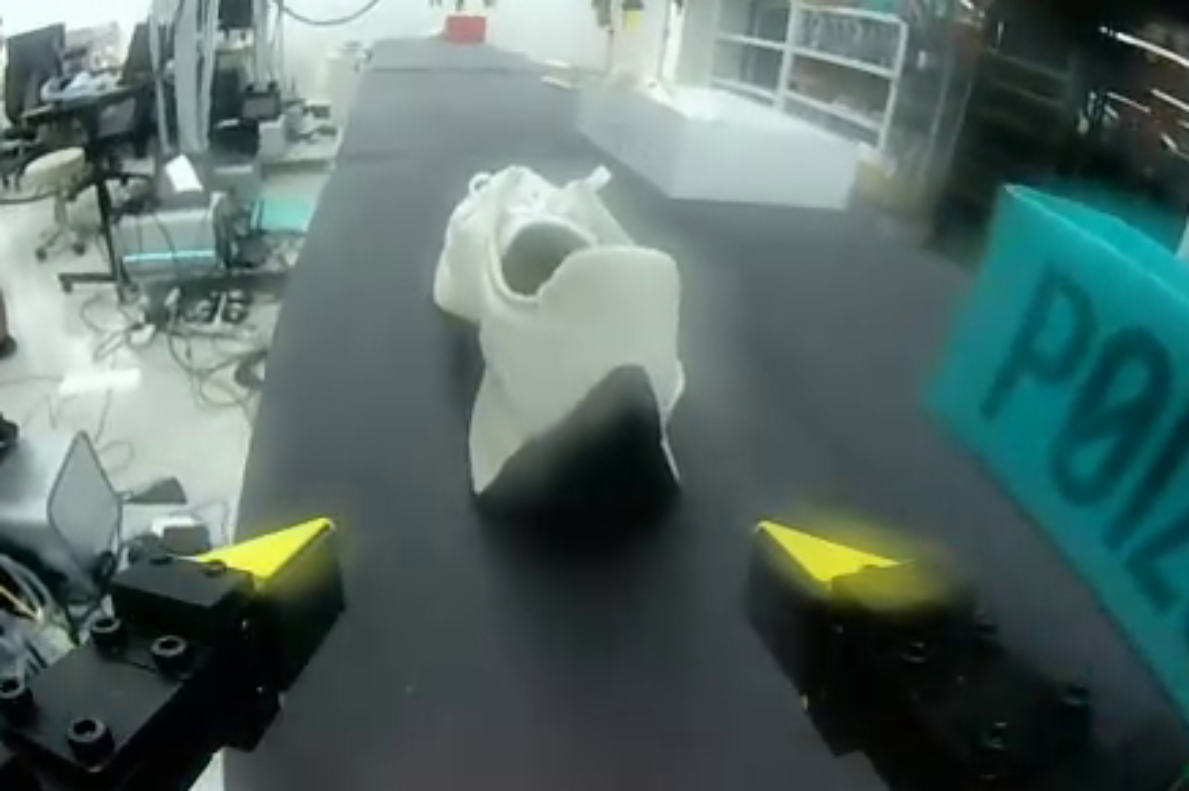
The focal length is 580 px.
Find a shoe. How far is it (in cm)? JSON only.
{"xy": [574, 309], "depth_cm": 20.2}
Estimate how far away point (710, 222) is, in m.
0.598
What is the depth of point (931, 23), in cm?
262.7
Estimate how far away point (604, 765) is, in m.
0.143
